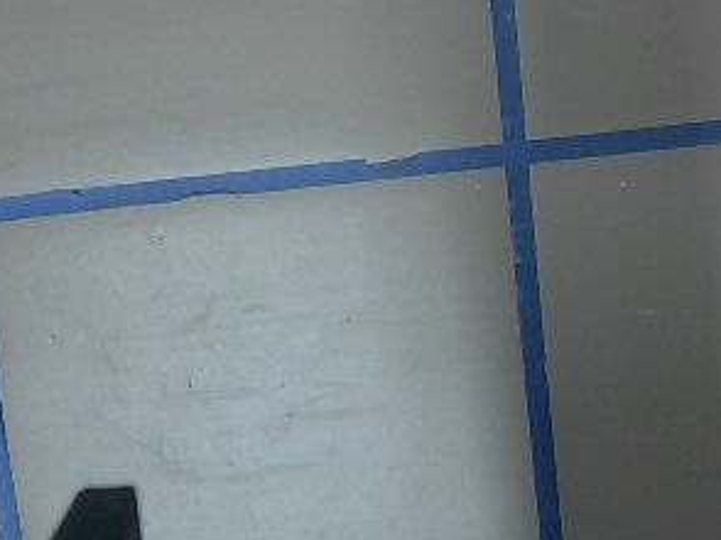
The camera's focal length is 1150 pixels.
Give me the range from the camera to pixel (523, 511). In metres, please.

roughly 0.510 metres

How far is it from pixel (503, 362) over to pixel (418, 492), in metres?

roughly 0.070 metres

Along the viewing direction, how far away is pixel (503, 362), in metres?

roughly 0.499 metres

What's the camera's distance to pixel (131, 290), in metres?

roughly 0.504 metres

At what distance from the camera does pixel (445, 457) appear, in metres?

roughly 0.508 metres

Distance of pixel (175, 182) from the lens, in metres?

roughly 0.494 metres

